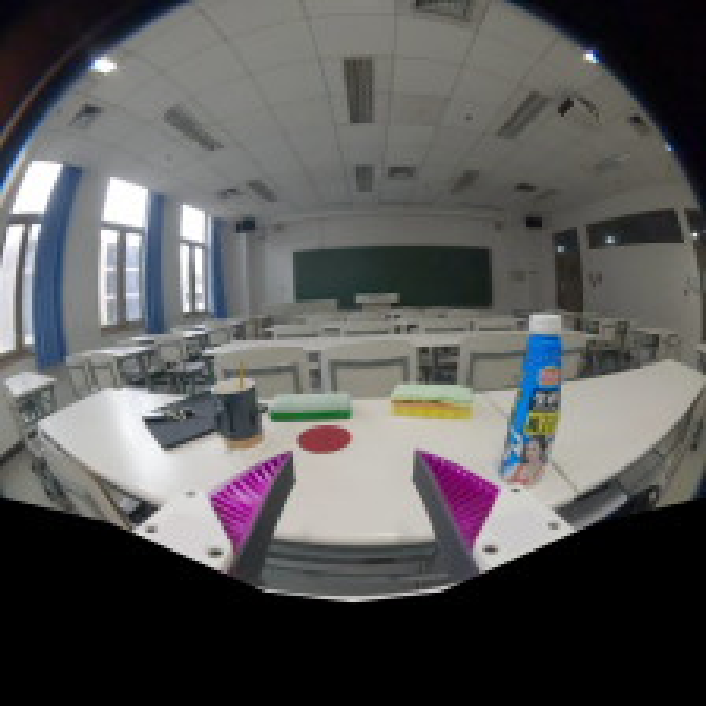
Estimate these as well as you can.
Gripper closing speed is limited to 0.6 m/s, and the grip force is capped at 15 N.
For the log: distance between point (282,335) and point (329,351) in m?
1.38 m.

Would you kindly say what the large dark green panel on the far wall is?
A chalkboard

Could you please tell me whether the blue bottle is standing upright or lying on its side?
Standing upright

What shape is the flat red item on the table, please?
Round, like a disc

Give me the range from the camera to the white table at pixel (379,474). Report lengths in m.
0.34 m.

Give me the depth of point (329,351). Report lengths in m.
1.22 m.

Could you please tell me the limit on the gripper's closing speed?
0.6 m/s

